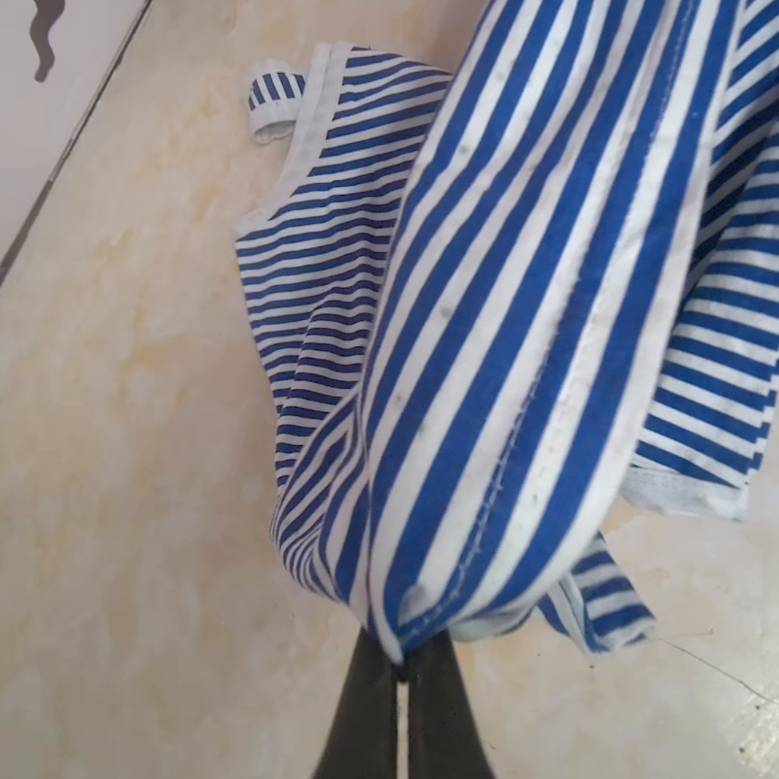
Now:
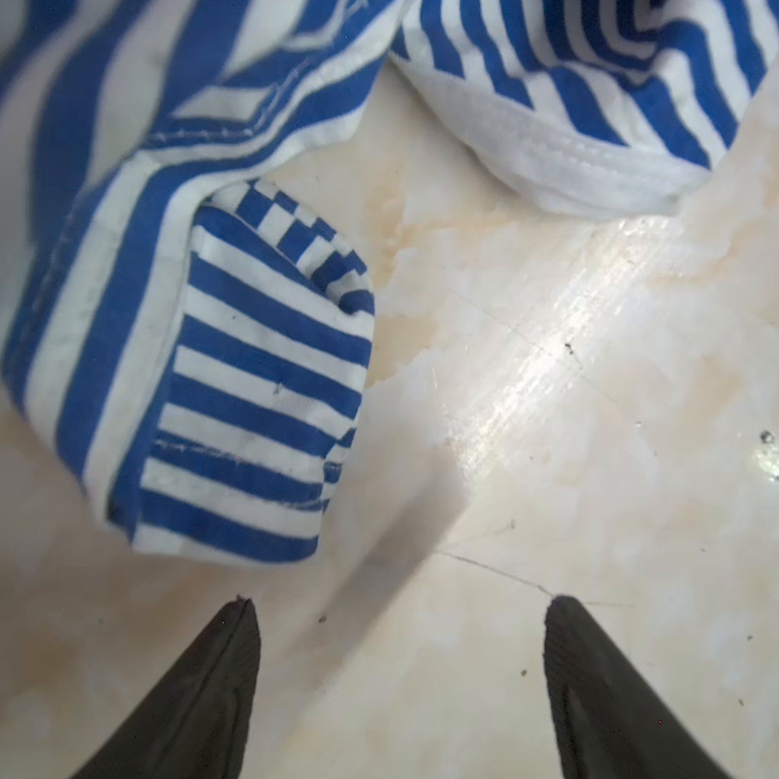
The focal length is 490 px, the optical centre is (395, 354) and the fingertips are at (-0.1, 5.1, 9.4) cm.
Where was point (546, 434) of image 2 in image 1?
[725, 571]
